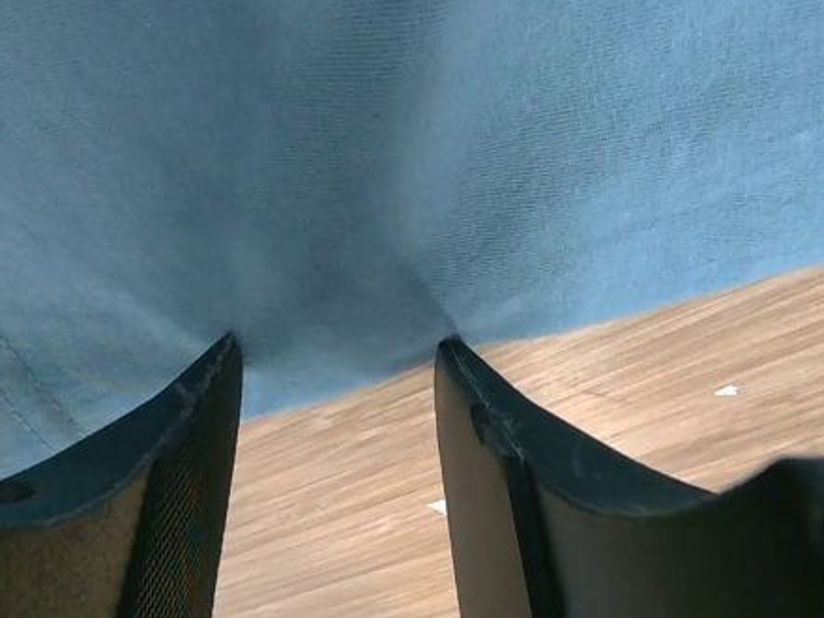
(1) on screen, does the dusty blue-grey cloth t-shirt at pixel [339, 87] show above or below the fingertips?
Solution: Above.
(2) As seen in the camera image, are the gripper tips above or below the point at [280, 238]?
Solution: Below.
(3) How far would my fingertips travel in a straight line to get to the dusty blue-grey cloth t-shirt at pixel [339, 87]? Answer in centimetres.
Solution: 6 centimeters.
